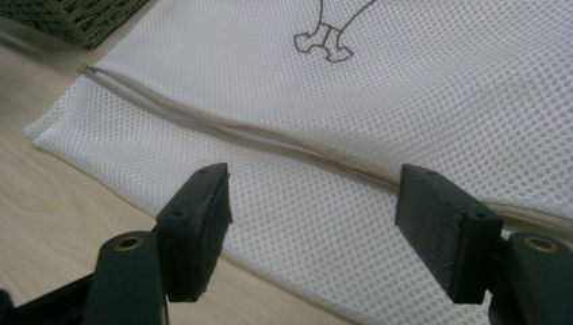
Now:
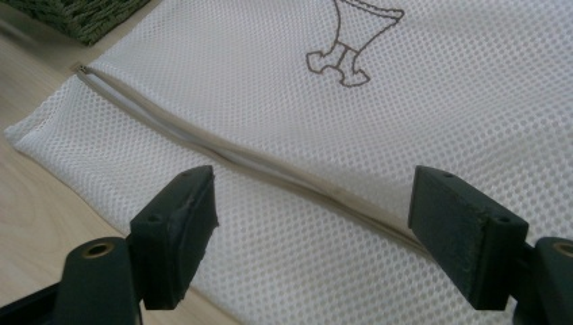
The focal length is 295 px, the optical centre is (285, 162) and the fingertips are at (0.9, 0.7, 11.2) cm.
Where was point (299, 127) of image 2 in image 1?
[292, 101]
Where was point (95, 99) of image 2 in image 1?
[104, 94]
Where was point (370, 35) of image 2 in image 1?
[351, 15]
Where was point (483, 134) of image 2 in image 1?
[456, 89]
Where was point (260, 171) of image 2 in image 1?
[260, 142]
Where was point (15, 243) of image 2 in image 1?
[45, 226]
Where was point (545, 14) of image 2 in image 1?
out of view
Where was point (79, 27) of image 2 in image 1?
[81, 33]
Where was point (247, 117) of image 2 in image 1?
[245, 97]
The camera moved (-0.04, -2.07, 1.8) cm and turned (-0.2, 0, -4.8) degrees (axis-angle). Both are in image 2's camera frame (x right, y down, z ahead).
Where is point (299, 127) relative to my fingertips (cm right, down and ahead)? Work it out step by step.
In image 1: (292, 101)
Lens distortion: small
With the camera's turn undone = (292, 101) rotated by (0.2, 0, 4.8) degrees = (297, 101)
Disparity in y = 101 − 127 = -26 px
Pixels from centre = 101 − 162 = -61 px
Depth = (focal length × move down − pixels from centre × move ahead) ÷ disparity = (295 × (-2.07) − (-61) × 1.8) ÷ (-26) = (-610.65 − (-109.8)) ÷ (-26) = -500.85 ÷ (-26) = 19.3 cm
Right of the camera = (x − centre x) × depth ÷ focal length = (299 − 285) × 19.3 ÷ 295 = 0.9 cm
Down from the camera = (y − centre y) × depth ÷ focal length = (127 − 162) × 19.3 ÷ 295 = -2.3 cm
From the fingertips = (right, down, depth) − fingertips = (0.9, -2.3, 19.3) − (0.9, 0.7, 11.2) = (0.0, -3.0, 8.1) cm
Would closing now pinch that exact spot? no
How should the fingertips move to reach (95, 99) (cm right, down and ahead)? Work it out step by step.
In image 1: (104, 94)
Lens distortion: small
With the camera's turn undone = (104, 94) rotated by (0.2, 0, 4.8) degrees = (110, 78)
Disparity in y = 78 − 99 = -21 px
Pixels from centre = 78 − 162 = -84 px
Depth = (focal length × move down − pixels from centre × move ahead) ÷ disparity = (295 × (-2.07) − (-84) × 1.8) ÷ (-21) = (-610.65 − (-151.2)) ÷ (-21) = -459.45 ÷ (-21) = 21.9 cm
Right of the camera ≈ -14.3 cm
Down from the camera ≈ -4.7 cm
From the fingertips = (right, down, depth) − fingertips = (-14.3, -4.7, 21.9) − (0.9, 0.7, 11.2) = (-15.2, -5.4, 10.7) cm
Would closing now pinch that exact spot? no
